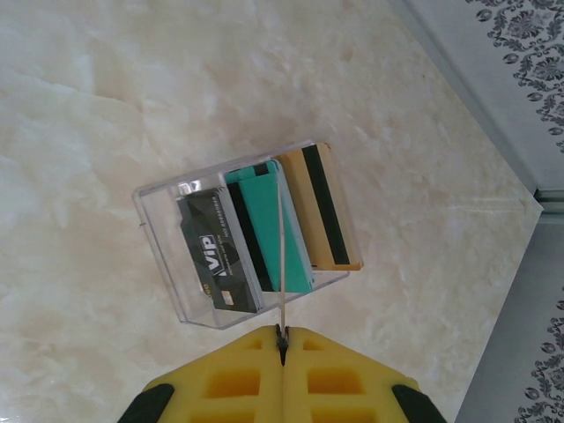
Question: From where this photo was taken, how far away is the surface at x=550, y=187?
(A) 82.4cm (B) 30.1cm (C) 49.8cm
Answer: (C)

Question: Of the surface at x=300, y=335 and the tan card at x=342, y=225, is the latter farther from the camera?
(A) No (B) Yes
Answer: (B)

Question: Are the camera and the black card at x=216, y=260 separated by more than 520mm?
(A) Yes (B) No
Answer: (B)

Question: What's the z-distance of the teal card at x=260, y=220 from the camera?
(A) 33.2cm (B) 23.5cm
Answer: (B)

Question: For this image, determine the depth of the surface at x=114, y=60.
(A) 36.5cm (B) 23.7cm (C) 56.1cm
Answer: (B)

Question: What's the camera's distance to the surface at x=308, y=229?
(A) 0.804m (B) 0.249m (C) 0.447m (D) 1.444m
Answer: (B)

